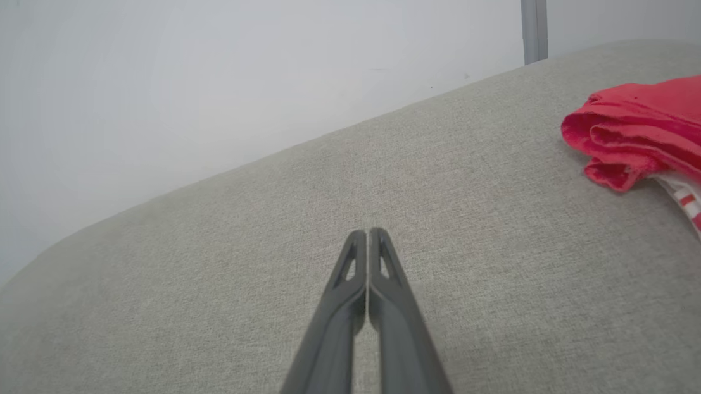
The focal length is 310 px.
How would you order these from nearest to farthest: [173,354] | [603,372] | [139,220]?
[603,372], [173,354], [139,220]

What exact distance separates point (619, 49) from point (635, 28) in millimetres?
300

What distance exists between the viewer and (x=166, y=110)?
1.940ft

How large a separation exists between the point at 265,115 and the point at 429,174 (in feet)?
1.427

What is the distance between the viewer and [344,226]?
0.255m

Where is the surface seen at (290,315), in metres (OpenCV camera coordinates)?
(-0.040, 0.080, 0.214)

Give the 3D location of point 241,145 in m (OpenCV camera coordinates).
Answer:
(-0.223, -0.105, 0.641)

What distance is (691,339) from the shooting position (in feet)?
0.413

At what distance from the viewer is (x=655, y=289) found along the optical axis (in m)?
0.143

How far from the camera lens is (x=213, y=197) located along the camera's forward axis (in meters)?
0.407

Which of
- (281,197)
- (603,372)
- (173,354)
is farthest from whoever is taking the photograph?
(281,197)

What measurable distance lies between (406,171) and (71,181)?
756mm

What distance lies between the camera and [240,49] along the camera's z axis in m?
0.535

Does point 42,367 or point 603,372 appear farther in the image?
point 42,367

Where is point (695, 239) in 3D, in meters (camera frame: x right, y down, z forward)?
(0.179, 0.022, 0.150)

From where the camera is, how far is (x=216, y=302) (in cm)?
25.1

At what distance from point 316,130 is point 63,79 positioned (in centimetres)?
46.3

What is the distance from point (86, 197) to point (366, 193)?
73.4cm

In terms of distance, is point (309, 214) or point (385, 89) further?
point (385, 89)

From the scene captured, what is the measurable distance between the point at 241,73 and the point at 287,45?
0.099m

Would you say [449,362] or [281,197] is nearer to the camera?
[449,362]

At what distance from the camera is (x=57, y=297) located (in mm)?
387

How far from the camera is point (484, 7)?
1.644 feet
